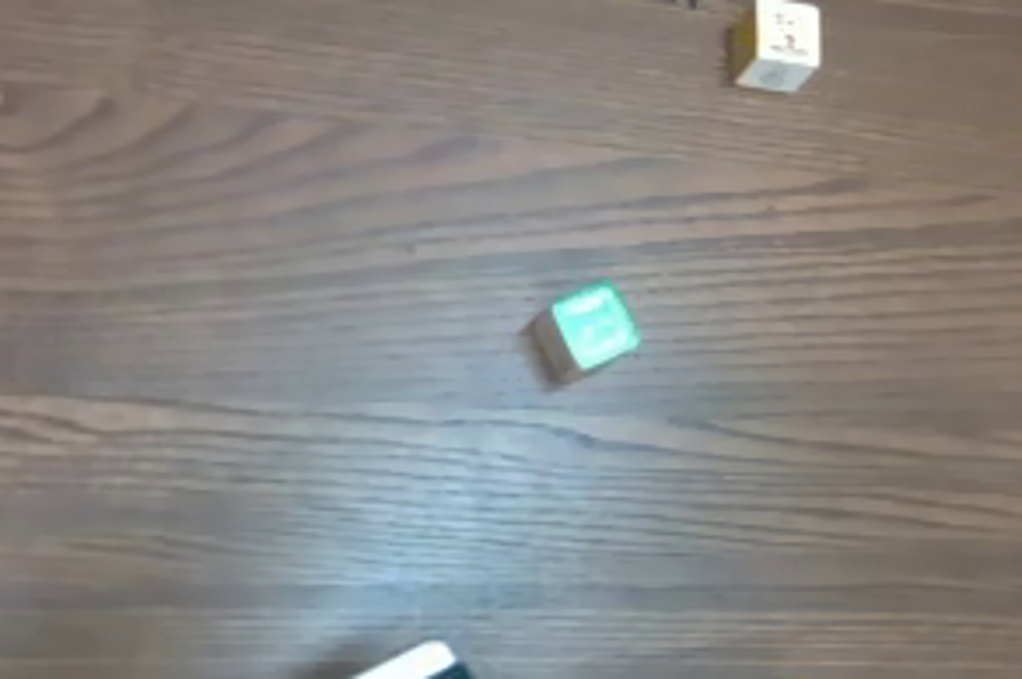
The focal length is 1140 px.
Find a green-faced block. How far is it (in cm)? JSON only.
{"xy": [586, 330], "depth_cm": 46.1}
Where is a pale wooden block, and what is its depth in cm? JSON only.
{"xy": [778, 33], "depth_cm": 50.6}
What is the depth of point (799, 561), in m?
0.51
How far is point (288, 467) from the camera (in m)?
0.45
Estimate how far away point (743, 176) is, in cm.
52.7
